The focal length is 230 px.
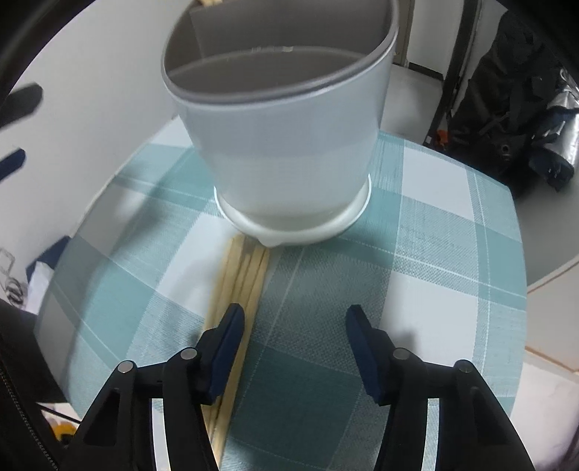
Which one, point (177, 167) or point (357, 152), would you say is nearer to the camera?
point (357, 152)

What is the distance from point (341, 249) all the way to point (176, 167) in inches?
6.89

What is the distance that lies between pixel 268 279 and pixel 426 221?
0.126m

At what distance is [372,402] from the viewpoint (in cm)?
9.5

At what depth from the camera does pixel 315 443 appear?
0.085m

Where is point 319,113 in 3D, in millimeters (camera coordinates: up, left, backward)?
(41, -10, -69)

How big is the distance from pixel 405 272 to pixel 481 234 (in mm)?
93

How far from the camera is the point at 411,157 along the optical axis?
0.637 ft

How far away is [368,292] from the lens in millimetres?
131

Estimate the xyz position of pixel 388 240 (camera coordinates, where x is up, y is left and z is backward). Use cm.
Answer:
(-0.3, -6.9, -14.8)

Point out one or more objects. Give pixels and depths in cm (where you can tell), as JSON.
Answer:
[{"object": "folded umbrella", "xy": [542, 115]}, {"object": "white utensil holder", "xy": [287, 141], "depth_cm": 7.9}, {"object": "teal checked cloth", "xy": [420, 274], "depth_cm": 13.3}]

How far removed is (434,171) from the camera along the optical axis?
0.184 metres

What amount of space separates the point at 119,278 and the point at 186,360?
0.401 feet

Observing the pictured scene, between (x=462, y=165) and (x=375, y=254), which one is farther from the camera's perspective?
(x=462, y=165)

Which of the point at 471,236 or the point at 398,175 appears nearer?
the point at 471,236

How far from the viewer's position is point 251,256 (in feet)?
0.478

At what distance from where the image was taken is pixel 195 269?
0.145 meters

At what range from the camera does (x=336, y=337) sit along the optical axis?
0.387 feet
